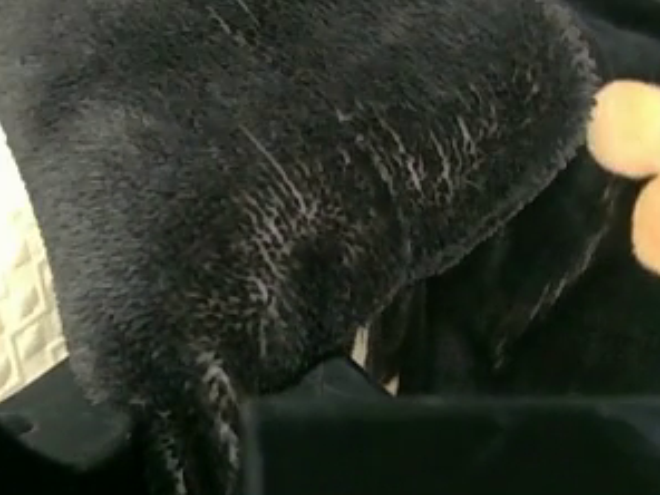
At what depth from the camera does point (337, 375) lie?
0.09 meters

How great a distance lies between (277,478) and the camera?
0.04 m

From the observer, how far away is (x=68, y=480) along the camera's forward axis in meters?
0.05

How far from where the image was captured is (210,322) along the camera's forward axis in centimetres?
10.0

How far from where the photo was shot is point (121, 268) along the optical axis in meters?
0.10

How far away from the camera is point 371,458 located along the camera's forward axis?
34 mm

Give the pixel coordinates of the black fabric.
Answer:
(257,88)

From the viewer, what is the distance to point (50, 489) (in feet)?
0.15
